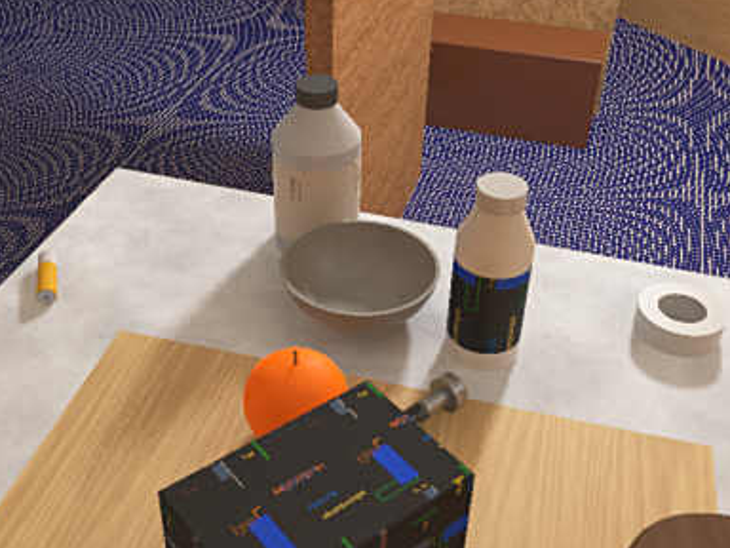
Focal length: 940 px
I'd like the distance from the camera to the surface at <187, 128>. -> 276.9 cm
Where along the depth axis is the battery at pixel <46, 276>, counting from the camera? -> 66.4 cm
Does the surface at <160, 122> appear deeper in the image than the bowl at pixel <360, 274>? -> yes
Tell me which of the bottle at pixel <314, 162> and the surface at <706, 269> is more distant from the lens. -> the surface at <706, 269>
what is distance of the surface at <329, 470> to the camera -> 34.0 cm
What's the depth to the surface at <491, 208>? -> 56.0 cm
